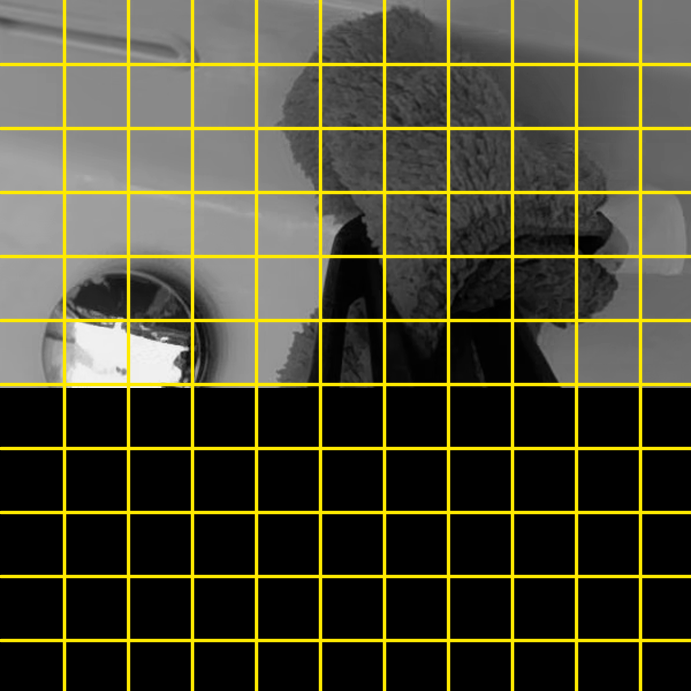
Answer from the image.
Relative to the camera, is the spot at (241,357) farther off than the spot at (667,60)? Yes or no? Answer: yes
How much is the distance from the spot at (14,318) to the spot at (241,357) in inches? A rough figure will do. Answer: 4
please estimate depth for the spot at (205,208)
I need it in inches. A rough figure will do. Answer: 13
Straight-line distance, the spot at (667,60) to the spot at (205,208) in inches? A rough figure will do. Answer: 8
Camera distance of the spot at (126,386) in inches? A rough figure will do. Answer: 12
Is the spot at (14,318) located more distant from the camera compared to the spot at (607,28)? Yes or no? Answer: yes
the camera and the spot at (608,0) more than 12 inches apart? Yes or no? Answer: no
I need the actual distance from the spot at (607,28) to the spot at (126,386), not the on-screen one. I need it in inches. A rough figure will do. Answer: 9
